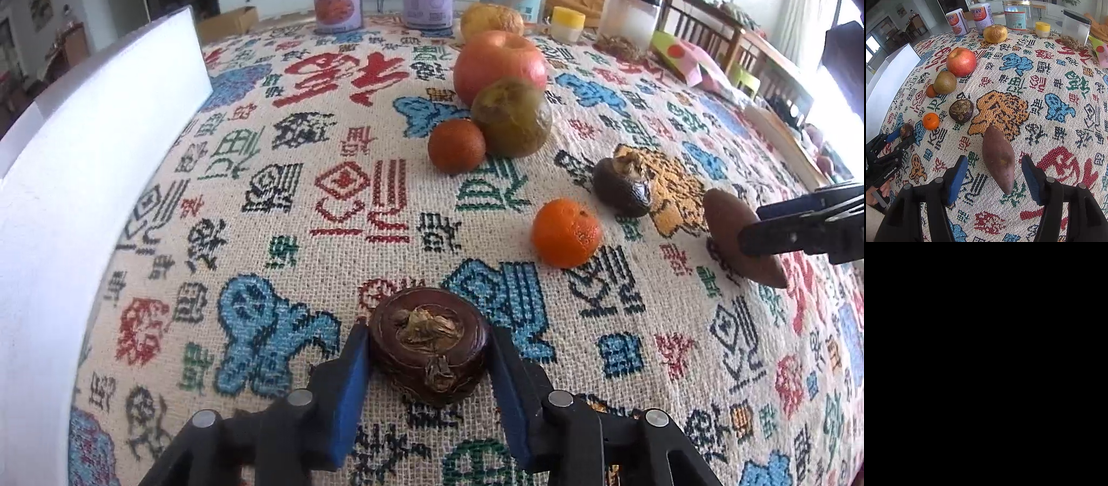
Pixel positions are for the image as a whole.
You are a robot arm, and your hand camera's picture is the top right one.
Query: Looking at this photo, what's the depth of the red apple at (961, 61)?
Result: About 22.7 centimetres
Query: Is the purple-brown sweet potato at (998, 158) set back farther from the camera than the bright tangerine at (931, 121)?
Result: Nope
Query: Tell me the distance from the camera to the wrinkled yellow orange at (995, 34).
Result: About 26.3 centimetres
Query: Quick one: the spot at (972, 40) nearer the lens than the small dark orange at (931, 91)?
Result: Nope
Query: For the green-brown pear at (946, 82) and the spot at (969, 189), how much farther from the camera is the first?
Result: About 6.2 centimetres
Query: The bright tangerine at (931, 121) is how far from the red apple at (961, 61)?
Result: About 14.3 centimetres
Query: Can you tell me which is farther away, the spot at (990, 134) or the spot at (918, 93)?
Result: The spot at (918, 93)
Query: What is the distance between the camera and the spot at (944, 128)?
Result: About 21.9 centimetres
